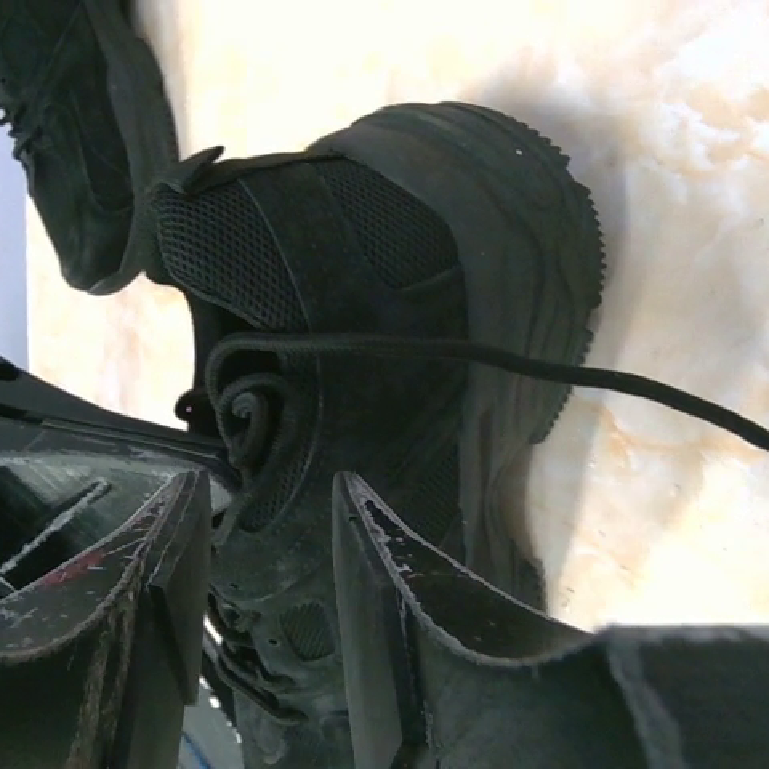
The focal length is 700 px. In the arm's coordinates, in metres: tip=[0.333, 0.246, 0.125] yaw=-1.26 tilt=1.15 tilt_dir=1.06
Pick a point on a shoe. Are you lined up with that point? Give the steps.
Shoe: pixel (382, 255)
Spot straight below the gripper: (431, 455)
Error right in the image ≈ -0.004 m
Error up in the image ≈ 0.050 m
Image right, in the arm's axes = (cos(yaw), sin(yaw)) = (cos(-1.26), sin(-1.26)) = (0.306, -0.952)
Image up, in the arm's axes = (-sin(yaw), cos(yaw)) = (0.952, 0.306)
Move = error right * image right + error up * image up = -0.004 * (0.306, -0.952) + 0.050 * (0.952, 0.306) = (0.046, 0.019) m
Goal = tip + move = (0.333, 0.246) + (0.046, 0.019) = (0.379, 0.265) m
Length of the move = sqrt(0.046^2 + 0.019^2) = 0.050 m
Lined up (within 0.02 m)? 0.050 >= 0.02, so no
